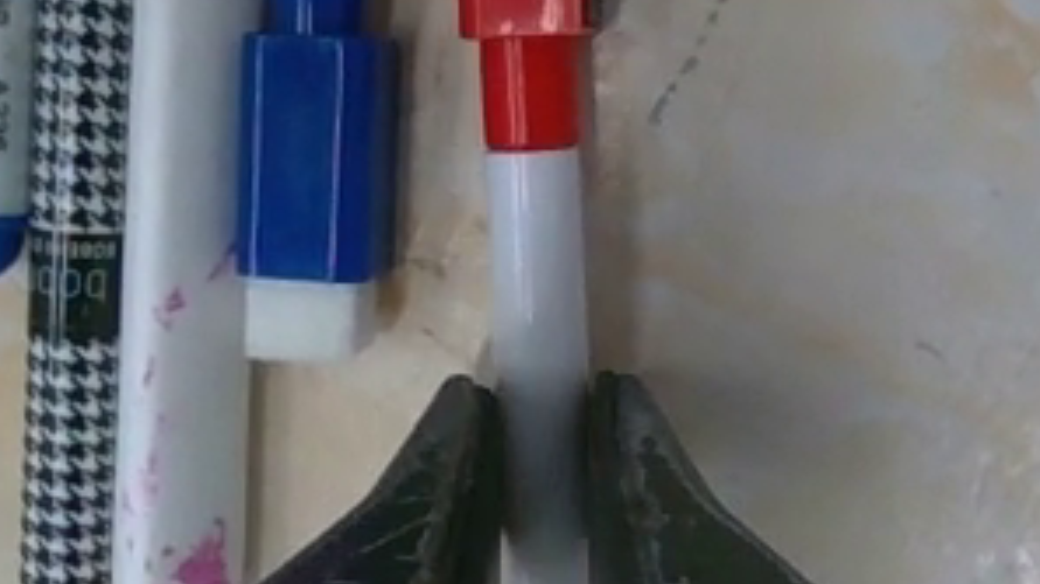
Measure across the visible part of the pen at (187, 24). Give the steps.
Actual size: about 1.0 cm
Edge pixels: (136, 22), (247, 27)
Size in pixels = sqrt((247 - 136)^2 + (27 - 22)^2) = 111 px
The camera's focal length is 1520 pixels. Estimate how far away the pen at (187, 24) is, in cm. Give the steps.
Depth = focal length * actual size / size in pixels = 1520 * 1.0 / 111 = 13.7 cm
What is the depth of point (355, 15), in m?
0.144
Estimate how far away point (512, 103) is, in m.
0.139
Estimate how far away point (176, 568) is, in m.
0.149
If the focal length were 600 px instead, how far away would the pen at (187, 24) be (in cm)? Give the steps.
Depth = focal length * actual size / size in pixels = 600 * 1.0 / 111 = 5.4 cm
